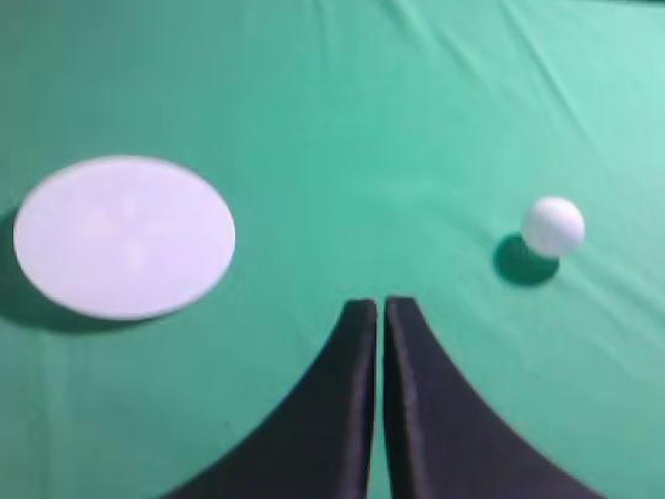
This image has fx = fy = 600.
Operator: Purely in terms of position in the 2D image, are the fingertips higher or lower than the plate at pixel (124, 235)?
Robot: lower
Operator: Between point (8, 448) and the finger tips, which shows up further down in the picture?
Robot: point (8, 448)
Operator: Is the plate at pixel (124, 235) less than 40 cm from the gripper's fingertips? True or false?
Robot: true
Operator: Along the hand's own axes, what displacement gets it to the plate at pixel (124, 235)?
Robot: 14.8 cm left, 7.9 cm down, 21.5 cm forward
